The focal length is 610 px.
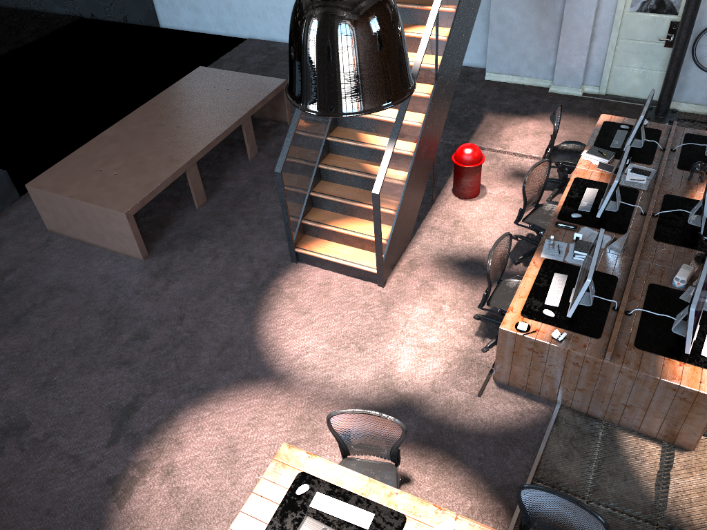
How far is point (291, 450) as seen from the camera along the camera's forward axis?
457 centimetres

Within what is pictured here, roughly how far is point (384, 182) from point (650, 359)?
2900 mm

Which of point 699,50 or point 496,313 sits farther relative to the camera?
point 699,50

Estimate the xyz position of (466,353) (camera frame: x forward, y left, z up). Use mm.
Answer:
(6069, -1119, -879)

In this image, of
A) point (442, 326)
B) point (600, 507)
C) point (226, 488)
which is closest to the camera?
point (600, 507)

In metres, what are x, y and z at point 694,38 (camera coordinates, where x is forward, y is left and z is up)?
(8.63, -4.81, 3.20)

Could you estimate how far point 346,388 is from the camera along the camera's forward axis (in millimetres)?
5858

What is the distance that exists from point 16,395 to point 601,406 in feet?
18.3

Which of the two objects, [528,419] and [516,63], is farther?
[516,63]

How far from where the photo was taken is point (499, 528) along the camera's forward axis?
15.6 ft

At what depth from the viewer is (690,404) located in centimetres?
482

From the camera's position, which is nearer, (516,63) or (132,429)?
(132,429)

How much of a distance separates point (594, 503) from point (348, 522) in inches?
82.2

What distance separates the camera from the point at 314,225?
7.11m

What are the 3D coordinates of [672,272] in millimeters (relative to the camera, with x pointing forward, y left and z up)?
(5672, -2958, -74)

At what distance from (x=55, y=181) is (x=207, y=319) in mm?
2868

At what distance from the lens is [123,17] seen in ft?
41.4

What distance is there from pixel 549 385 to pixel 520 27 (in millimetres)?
6544

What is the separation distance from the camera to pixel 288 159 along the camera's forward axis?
6.57m

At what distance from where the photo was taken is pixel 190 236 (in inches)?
308

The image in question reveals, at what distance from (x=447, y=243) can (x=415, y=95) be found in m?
1.87

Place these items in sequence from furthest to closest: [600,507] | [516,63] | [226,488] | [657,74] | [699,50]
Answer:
[516,63]
[657,74]
[699,50]
[226,488]
[600,507]

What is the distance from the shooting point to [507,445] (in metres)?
5.28
